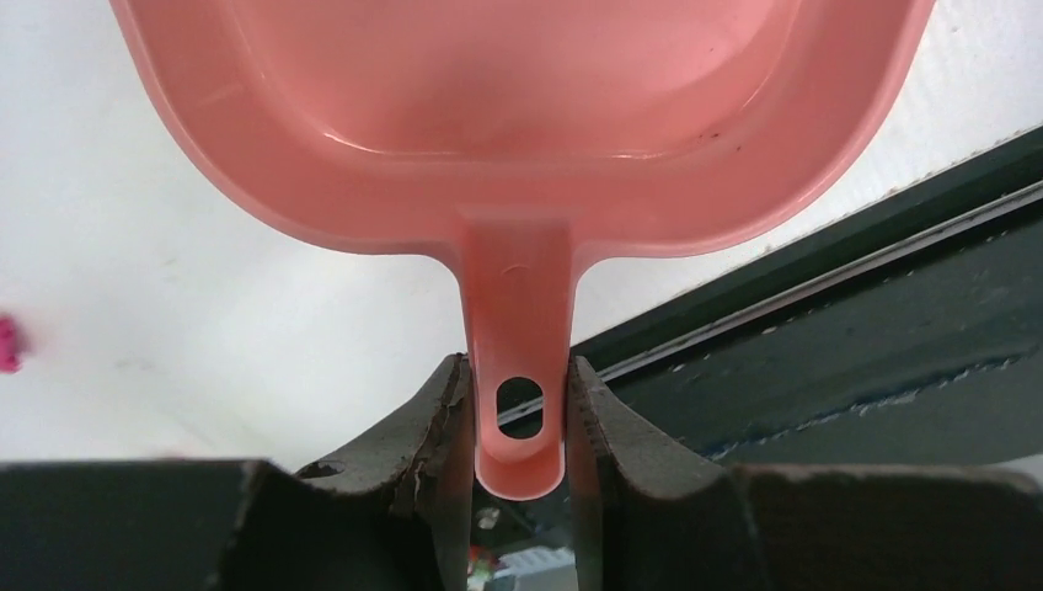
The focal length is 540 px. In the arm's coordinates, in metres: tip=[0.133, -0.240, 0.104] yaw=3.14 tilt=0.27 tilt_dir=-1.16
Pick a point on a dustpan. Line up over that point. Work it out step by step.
Dustpan: at (370, 91)
Going straight down, the gripper lands at: (559, 225)
Offset right in the image ≈ -0.041 m
Offset up in the image ≈ 0.070 m
Image right, in the arm's axes = (cos(yaw), sin(yaw)) = (cos(3.14), sin(3.14)) = (-1.000, 0.002)
Image up, in the arm's axes = (-sin(yaw), cos(yaw)) = (-0.002, -1.000)
Move = offset right × image right + offset up × image up = -0.041 × (-1.000, 0.002) + 0.070 × (-0.002, -1.000) = (0.041, -0.070) m
Goal = tip + move = (0.133, -0.240) + (0.041, -0.070) = (0.174, -0.310) m
Distance to move = √(0.041² + (-0.070)²) = 0.081 m
Lined up before the move (within 0.02 m)? 0.081 ≥ 0.02, so no
